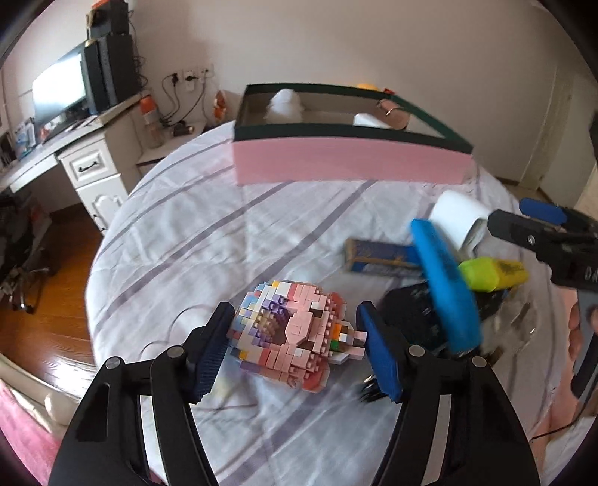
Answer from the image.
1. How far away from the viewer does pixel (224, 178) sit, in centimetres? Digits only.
21.5
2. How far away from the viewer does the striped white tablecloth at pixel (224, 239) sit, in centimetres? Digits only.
16.1
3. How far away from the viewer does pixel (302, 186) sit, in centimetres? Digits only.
20.8
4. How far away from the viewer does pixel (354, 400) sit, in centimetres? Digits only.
9.3
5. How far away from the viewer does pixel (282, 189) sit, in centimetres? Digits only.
20.4
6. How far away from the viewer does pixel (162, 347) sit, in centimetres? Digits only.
10.6
